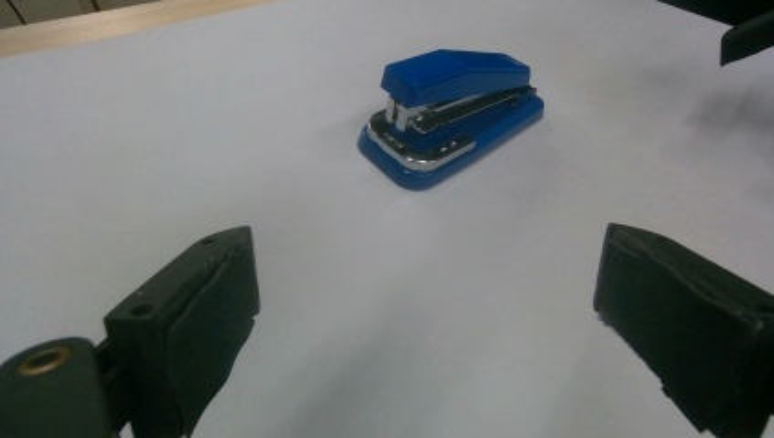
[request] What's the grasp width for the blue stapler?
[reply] about 6.9 centimetres
